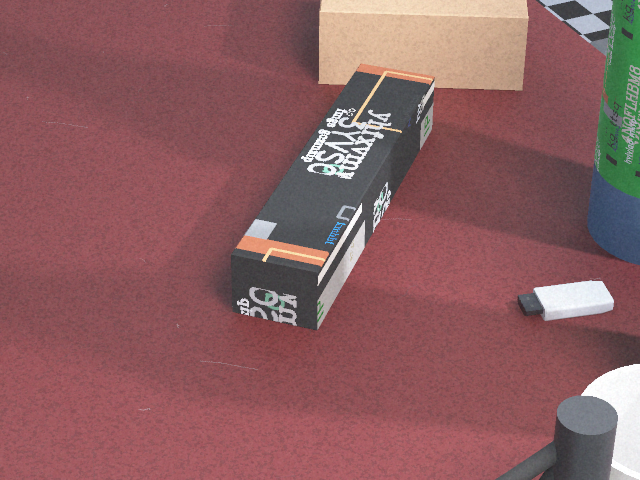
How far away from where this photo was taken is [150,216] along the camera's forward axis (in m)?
0.919

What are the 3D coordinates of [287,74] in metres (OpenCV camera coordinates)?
(-0.020, -0.102, 1.048)

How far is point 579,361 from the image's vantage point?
2.688ft

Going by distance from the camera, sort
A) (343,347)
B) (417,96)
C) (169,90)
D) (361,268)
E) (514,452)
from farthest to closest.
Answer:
(169,90) > (417,96) > (361,268) > (343,347) > (514,452)

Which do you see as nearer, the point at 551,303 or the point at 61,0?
the point at 551,303

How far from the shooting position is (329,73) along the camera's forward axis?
1033 millimetres

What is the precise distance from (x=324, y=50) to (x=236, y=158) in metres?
0.101

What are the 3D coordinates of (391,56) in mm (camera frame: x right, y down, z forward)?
(43, -110, 1024)

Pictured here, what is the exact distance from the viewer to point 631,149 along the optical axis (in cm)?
85.3

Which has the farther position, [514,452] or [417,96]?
[417,96]

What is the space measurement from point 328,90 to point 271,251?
22.7cm

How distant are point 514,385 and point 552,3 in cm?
218.5

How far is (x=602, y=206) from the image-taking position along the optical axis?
0.887 metres

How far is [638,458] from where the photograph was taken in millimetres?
684

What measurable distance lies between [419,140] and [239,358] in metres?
0.211

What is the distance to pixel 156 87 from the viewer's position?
3.392ft

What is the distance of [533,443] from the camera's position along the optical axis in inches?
30.34

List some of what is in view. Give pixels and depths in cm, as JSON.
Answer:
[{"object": "plug", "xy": [567, 300], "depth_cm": 84.7}]
